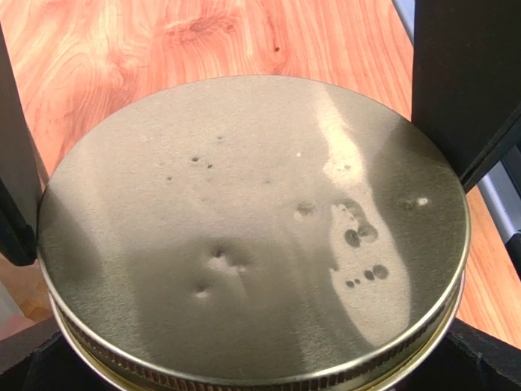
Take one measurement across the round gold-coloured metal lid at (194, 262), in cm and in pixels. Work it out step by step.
Actual span ≈ 7.2 cm
Opposite edges: (40, 262), (465, 262)
Span in pixels = 465 − 40 = 425 px
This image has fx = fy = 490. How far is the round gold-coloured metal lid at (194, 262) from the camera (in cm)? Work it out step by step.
Distance from the camera = focal length × actual span / span in pixels = 490 × 7.2 / 425 = 8.3 cm
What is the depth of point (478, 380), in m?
0.083
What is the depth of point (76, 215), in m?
0.090
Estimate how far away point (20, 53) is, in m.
0.240
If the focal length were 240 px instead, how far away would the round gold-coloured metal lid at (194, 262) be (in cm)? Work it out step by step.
Distance from the camera = focal length × actual span / span in pixels = 240 × 7.2 / 425 = 4.1 cm
